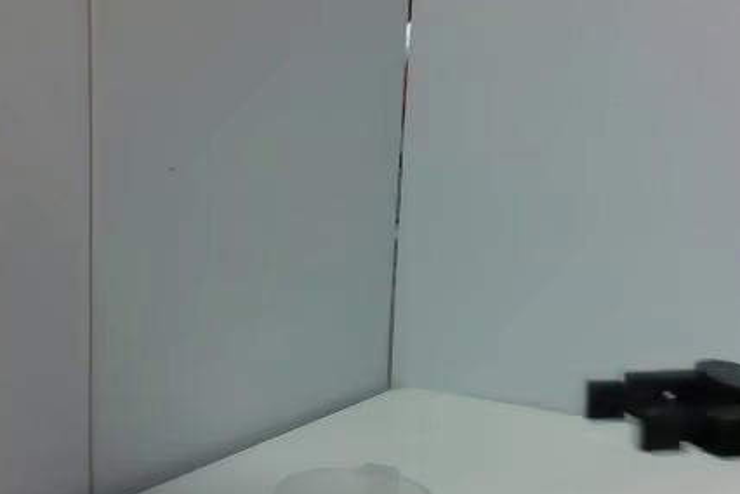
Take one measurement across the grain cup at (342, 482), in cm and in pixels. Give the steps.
True size ≈ 9.5 cm
Endpoints: (276, 484), (415, 481)
Size in the image = √((415 − 276)² + (484 − 481)²) = 139 px
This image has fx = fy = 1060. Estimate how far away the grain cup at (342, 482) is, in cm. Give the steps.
Distance = focal length × true size ÷ size in the image = 1060 × 9.5 ÷ 139 = 72.4 cm
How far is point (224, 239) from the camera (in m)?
0.749
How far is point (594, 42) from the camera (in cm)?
84.5
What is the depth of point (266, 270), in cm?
79.9
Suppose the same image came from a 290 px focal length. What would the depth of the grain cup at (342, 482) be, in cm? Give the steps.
Distance = focal length × true size ÷ size in the image = 290 × 9.5 ÷ 139 = 19.8 cm
